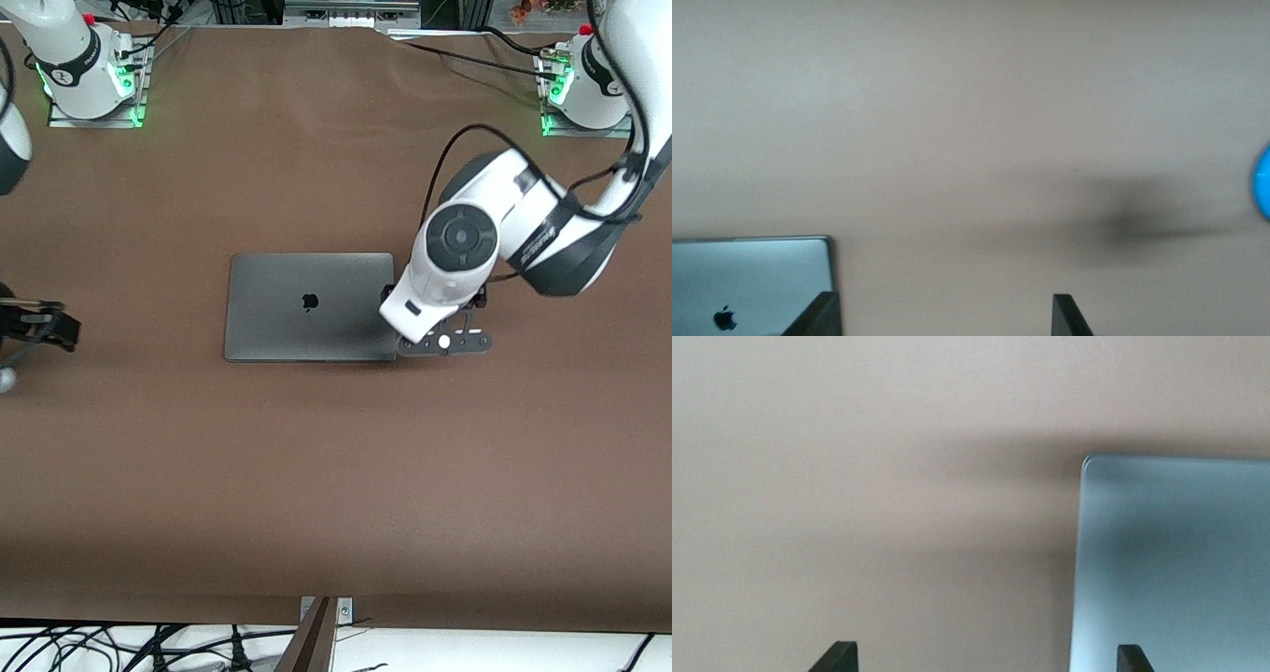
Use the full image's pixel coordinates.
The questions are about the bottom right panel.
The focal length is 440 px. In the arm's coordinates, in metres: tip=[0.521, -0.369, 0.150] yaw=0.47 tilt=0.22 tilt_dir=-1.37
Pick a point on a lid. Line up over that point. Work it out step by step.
Lid: at (1218, 595)
Going straight down, the gripper lands at: (1015, 511)
Offset right in the picture: about 0.145 m
Offset up in the picture: about -0.062 m
Picture right, in the arm's axes = (cos(yaw), sin(yaw)) = (cos(0.47), sin(0.47)) = (0.892, 0.453)
Picture up, in the arm's axes = (-sin(yaw), cos(yaw)) = (-0.453, 0.892)
Move = offset right * picture right + offset up * picture up = 0.145 * (0.892, 0.453) + (-0.062) * (-0.453, 0.892) = (0.157, 0.010) m
Goal = tip + move = (0.521, -0.369) + (0.157, 0.010) = (0.678, -0.359) m
Distance to move = sqrt(0.157^2 + 0.010^2) = 0.157 m
Lined up before moving (within 0.02 m)? 0.157 >= 0.02, so no
